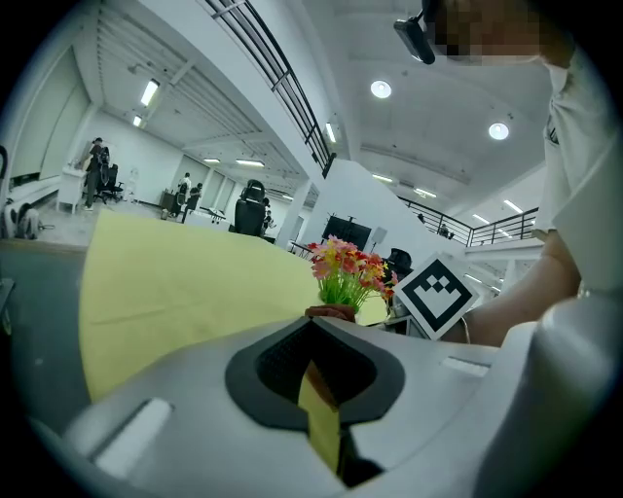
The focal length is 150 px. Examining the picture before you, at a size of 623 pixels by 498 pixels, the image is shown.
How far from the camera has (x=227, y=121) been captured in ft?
7.502

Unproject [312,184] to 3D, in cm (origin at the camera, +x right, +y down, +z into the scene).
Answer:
(6.2, -179.7, 405.0)

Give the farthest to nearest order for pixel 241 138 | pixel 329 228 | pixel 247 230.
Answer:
pixel 329 228 → pixel 241 138 → pixel 247 230

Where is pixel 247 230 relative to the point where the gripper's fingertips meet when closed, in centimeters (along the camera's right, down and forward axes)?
(-58.7, -20.6, 117.9)

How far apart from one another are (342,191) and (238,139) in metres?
3.144

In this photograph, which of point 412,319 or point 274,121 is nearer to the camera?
point 412,319

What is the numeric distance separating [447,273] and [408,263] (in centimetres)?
169.8

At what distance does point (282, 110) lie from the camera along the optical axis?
1916 mm

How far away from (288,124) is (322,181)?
231.8 centimetres

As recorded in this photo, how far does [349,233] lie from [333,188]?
1.636 metres

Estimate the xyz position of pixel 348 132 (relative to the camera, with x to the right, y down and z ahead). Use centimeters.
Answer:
(144.1, -430.7, 465.8)

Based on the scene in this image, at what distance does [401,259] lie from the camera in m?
1.507

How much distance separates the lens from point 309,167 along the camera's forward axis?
3439mm

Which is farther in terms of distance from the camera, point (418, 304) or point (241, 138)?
point (241, 138)

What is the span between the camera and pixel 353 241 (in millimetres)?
3782

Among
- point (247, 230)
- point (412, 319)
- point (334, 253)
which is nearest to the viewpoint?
point (412, 319)

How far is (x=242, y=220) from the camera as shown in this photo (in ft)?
4.408

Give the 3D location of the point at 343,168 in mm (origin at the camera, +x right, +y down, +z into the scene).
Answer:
(1048, -2530, 4395)

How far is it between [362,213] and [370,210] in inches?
9.60

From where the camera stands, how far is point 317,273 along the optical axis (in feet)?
0.716

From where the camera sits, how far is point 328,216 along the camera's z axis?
4336 mm

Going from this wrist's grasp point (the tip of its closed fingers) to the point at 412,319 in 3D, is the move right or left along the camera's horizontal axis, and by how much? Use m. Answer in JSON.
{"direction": "right", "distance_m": 0.097}

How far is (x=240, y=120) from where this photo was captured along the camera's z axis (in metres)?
2.213

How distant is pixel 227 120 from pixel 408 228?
520.1 centimetres

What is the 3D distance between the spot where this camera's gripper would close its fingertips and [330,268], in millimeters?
109
